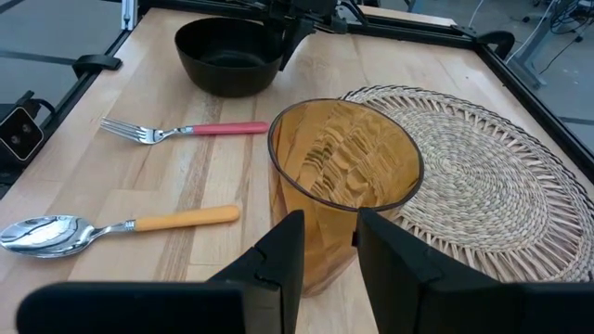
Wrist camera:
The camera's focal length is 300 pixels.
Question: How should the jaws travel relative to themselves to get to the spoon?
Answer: 21.7 cm left, 8.3 cm down and 11.3 cm forward

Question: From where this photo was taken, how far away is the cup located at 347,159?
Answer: approximately 22.6 cm

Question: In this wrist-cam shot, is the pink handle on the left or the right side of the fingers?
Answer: left

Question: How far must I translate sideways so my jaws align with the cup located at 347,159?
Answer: 2.6 cm right

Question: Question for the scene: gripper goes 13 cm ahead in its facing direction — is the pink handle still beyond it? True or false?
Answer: true

